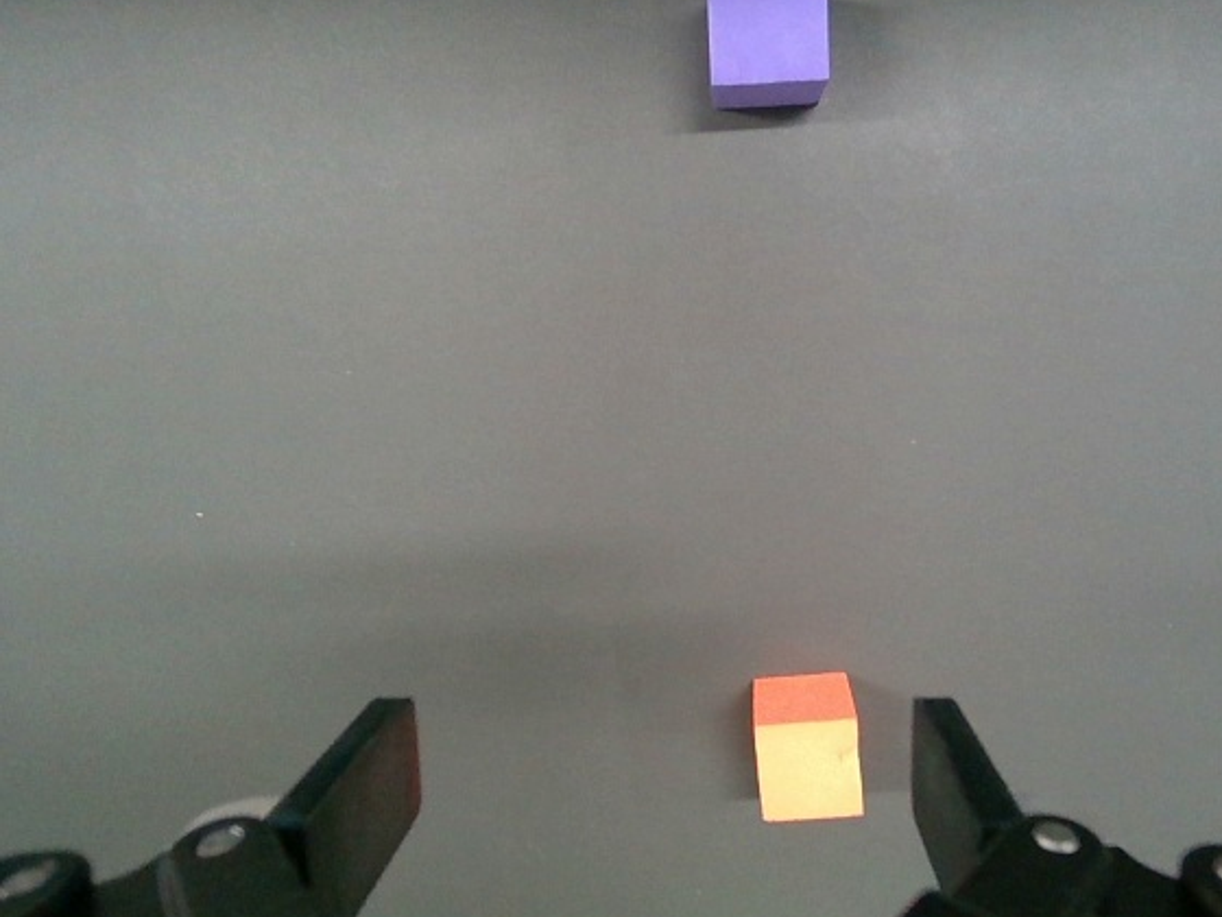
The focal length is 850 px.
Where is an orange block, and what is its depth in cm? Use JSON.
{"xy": [801, 715], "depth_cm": 50.6}
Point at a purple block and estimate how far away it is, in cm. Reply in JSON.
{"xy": [769, 5], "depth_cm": 42.7}
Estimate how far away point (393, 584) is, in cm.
55.3
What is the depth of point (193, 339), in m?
0.53
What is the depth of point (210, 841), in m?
0.10
